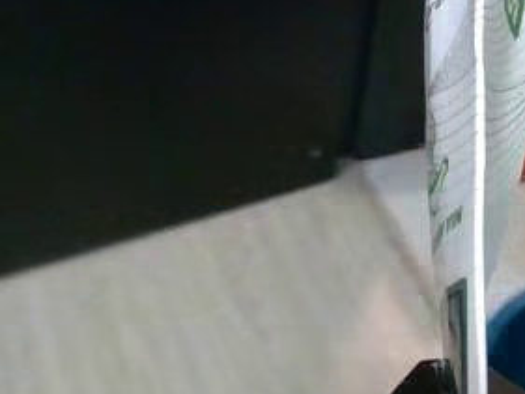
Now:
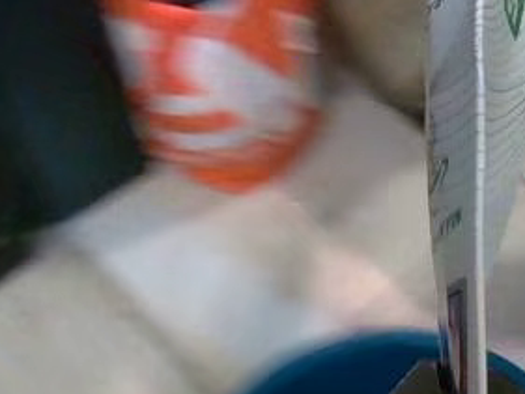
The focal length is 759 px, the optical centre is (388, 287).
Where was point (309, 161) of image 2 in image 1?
out of view
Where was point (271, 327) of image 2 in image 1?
[504, 291]
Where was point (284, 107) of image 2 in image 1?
out of view
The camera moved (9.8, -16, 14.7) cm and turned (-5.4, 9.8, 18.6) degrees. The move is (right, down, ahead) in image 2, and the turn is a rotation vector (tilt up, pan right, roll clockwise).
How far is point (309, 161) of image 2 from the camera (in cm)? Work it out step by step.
Same point in image 1: out of view, so can't triangulate
Estimated depth ~ 103.7 cm
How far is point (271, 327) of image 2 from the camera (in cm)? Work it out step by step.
Same point in image 1: (504, 291)
Lens distortion: small
Corrected for the turn = (504, 291) rotated by (5.4, -9.8, -18.6) degrees = (359, 204)
Shift in y = 204 - 327 = -123 px
Pixels from centre = 204 - 287 = -83 px
Depth = (focal length * move down - pixels from centre * move ahead) / shift = (759 * (-16) - (-83) * 14.7) / (-123) = (-12144 - (-1220.1)) / (-123) = -10923.9 / (-123) = 88.8 cm
